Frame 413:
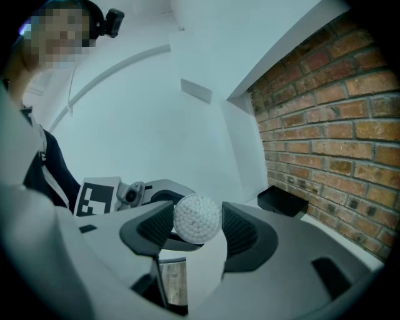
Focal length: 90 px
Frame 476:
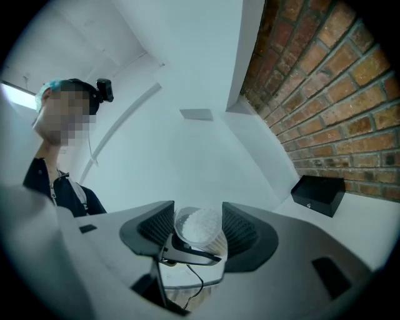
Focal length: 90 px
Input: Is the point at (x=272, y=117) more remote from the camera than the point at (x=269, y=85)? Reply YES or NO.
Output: YES.
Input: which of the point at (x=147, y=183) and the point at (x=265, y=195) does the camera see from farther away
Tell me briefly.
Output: the point at (x=147, y=183)
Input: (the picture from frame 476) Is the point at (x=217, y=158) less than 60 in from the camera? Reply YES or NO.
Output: YES.
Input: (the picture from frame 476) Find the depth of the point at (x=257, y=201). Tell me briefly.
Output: 23.9 in or so.
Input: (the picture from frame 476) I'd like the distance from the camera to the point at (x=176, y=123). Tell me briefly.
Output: It's about 29.1 in away.
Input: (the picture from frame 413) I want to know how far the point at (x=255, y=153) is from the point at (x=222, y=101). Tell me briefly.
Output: Approximately 14.8 in.
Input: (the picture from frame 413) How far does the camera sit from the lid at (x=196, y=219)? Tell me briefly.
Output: Approximately 3.6 in.
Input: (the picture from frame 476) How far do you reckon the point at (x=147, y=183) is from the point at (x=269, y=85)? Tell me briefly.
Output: 41.2 in
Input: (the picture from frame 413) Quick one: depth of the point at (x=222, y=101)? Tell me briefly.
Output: Roughly 19.5 in from the viewpoint.
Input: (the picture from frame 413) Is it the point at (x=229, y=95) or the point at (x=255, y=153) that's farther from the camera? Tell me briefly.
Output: I'd go with the point at (x=255, y=153).
